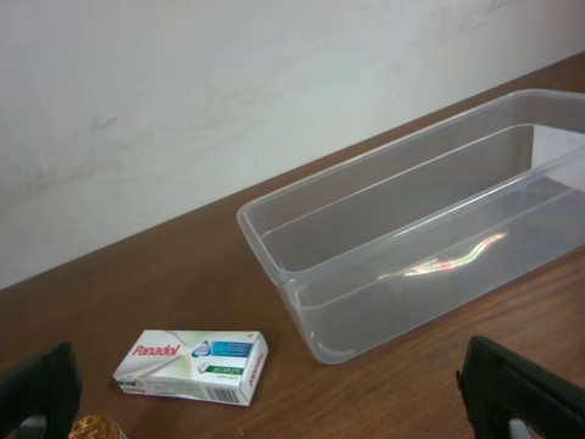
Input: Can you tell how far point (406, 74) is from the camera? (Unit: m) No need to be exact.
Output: Approximately 0.66 m
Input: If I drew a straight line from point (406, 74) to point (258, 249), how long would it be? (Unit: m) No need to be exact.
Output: Approximately 0.50 m
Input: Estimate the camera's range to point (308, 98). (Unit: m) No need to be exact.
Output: Approximately 0.62 m
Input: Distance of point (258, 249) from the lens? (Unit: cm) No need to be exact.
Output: Approximately 29 cm
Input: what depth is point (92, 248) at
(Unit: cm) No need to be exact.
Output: Approximately 61 cm
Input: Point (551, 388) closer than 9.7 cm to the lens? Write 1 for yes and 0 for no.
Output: 1
